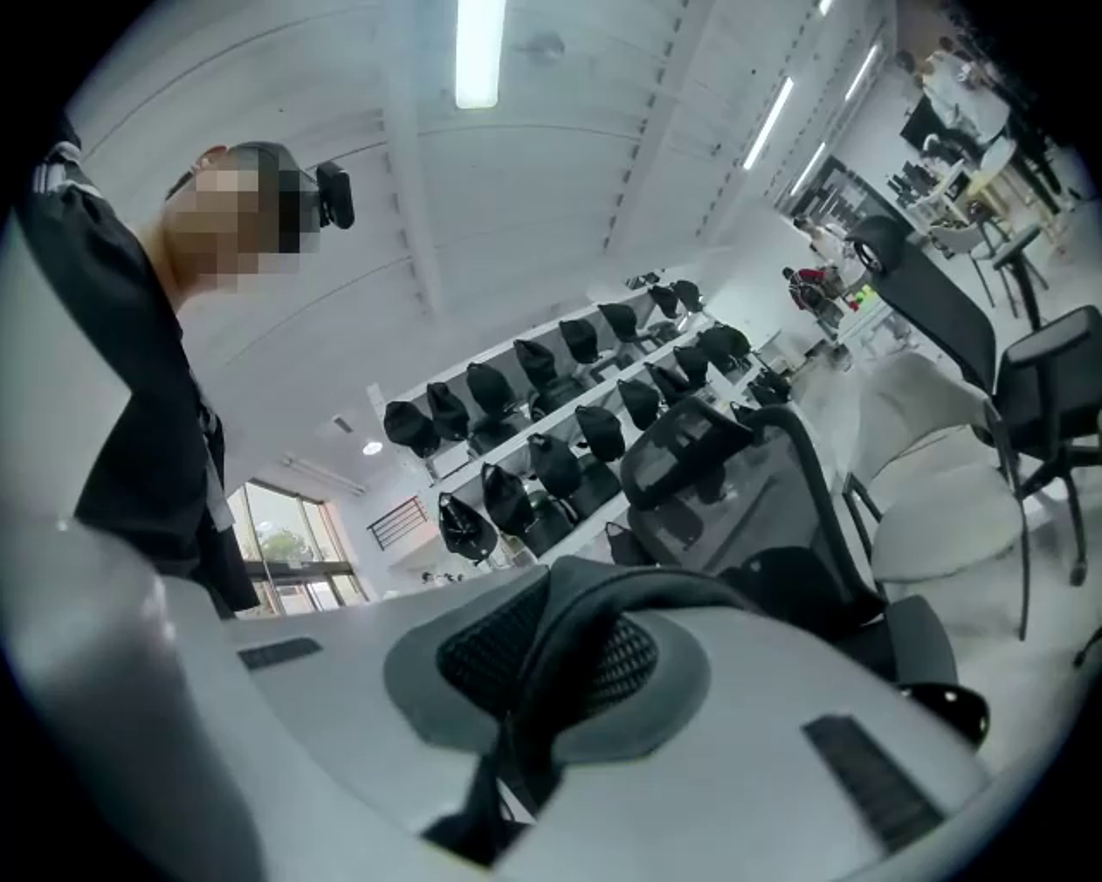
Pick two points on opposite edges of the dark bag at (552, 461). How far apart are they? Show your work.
Actual size ≈ 25.6 cm
Edges: (534, 434), (573, 491)
Size in pixels = √((573 − 534)² + (491 − 434)²) = 69 px
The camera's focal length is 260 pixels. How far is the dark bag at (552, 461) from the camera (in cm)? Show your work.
Distance from the camera = focal length × actual size / size in pixels = 260 × 25.6 / 69 = 96.5 cm
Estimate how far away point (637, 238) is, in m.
2.52
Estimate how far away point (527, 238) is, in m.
1.85
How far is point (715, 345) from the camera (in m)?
1.32
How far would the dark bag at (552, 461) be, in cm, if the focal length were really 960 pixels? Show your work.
Distance from the camera = focal length × actual size / size in pixels = 960 × 25.6 / 69 = 356.2 cm
